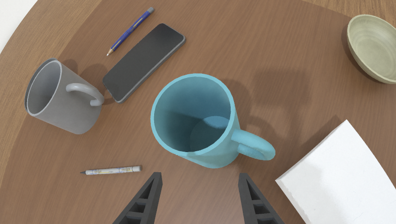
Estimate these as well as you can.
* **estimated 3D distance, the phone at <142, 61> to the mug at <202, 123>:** 14.2 centimetres
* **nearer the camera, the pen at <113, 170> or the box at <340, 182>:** The box
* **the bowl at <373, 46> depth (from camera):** 21.9 centimetres
